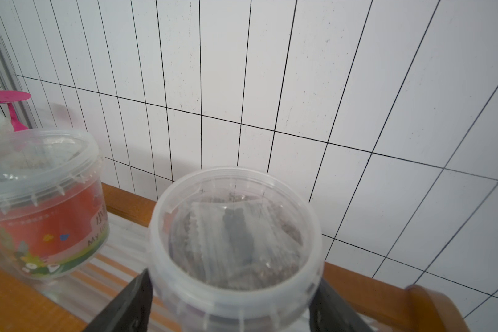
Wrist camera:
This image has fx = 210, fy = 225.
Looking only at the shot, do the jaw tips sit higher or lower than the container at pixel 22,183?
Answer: Lower.
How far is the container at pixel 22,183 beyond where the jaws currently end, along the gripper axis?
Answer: 0.019 m.
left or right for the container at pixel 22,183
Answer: Left.
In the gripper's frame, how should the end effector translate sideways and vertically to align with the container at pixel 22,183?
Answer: Left: 0.096 m / up: 0.039 m.
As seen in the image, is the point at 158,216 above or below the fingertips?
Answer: Above.
